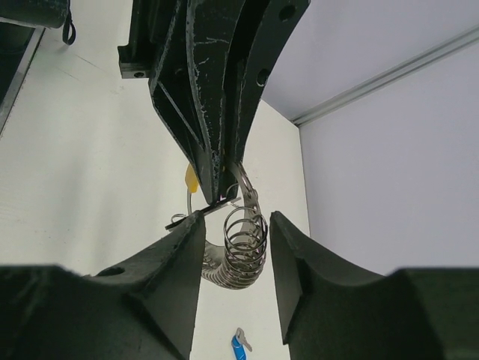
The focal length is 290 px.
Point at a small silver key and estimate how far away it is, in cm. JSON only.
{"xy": [240, 334], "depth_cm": 51.6}
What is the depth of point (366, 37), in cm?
71.6
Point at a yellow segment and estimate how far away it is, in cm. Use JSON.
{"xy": [190, 181], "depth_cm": 23.0}
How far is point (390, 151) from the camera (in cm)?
75.3
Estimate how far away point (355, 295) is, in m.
0.04
